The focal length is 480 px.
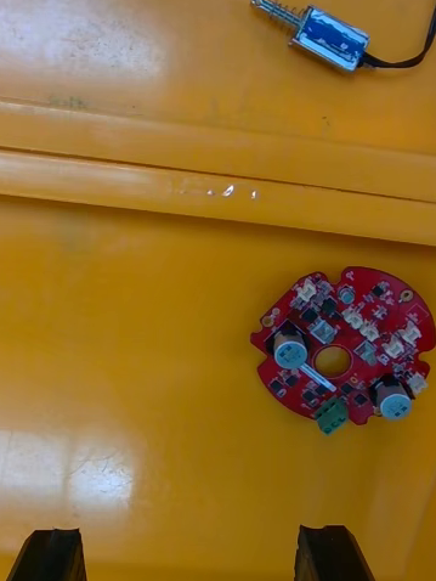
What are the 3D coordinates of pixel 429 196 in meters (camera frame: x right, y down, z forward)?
(0.076, -0.034, 0.178)

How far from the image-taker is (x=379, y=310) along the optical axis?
24.2cm

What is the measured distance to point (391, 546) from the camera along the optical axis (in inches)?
11.92

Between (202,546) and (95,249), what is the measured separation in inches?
7.81

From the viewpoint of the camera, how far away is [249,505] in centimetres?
28.7

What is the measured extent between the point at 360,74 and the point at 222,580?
30.5 cm

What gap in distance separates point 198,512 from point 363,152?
227mm

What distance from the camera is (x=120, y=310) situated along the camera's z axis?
0.248 meters

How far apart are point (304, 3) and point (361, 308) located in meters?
0.141

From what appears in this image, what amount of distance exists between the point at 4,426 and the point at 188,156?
0.192 m

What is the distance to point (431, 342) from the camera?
0.248 metres

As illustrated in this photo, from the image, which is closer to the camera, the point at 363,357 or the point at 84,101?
the point at 84,101

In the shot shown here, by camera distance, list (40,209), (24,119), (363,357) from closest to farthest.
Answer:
1. (24,119)
2. (40,209)
3. (363,357)

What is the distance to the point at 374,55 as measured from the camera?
0.225 m

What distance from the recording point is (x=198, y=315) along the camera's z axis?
251 mm

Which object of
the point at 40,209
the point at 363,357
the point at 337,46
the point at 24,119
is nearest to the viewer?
the point at 24,119

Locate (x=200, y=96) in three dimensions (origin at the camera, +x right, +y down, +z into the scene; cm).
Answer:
(-0.8, -8.9, 22.4)

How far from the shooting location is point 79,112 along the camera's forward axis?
164mm

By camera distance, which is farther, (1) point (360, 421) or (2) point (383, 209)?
(1) point (360, 421)

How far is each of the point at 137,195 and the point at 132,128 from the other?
22mm

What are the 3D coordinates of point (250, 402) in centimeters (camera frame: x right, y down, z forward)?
(1.8, 6.4, 26.7)

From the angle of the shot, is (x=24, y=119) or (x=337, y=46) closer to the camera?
(x=24, y=119)

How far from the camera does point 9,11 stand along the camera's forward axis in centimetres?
20.9
